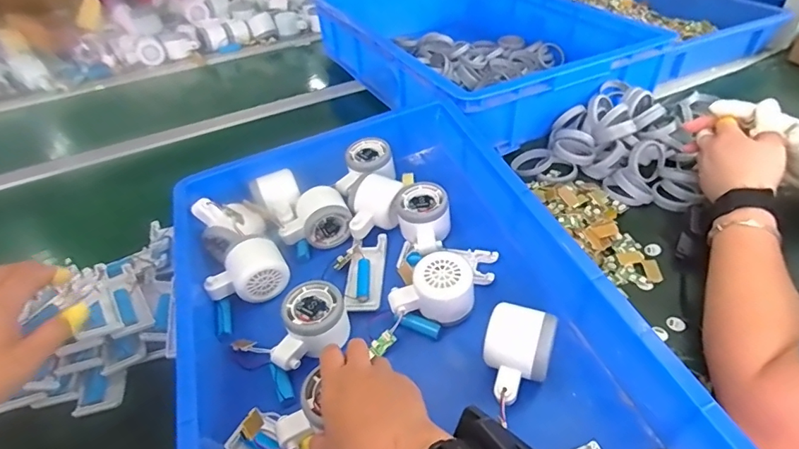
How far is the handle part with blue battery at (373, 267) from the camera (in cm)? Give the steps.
Edge pixels: (379, 234), (370, 311)
Actual size ≈ 8.6 cm
Size in the image = √((379 − 370)² + (311 − 234)²) = 78 px
Focal length ≈ 480 px
Depth = focal length × actual size ÷ size in the image = 480 × 8.6 ÷ 78 = 52.9 cm
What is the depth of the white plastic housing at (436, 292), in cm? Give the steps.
Edge pixels: (388, 294), (474, 294)
Actual size ≈ 8.7 cm
Size in the image = 474 − 388 = 86 px
Depth = focal length × actual size ÷ size in the image = 480 × 8.7 ÷ 86 = 48.6 cm
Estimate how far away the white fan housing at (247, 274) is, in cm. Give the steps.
Edge pixels: (204, 282), (289, 282)
Actual size ≈ 9.2 cm
Size in the image = 289 − 204 = 85 px
Depth = focal length × actual size ÷ size in the image = 480 × 9.2 ÷ 85 = 52.0 cm
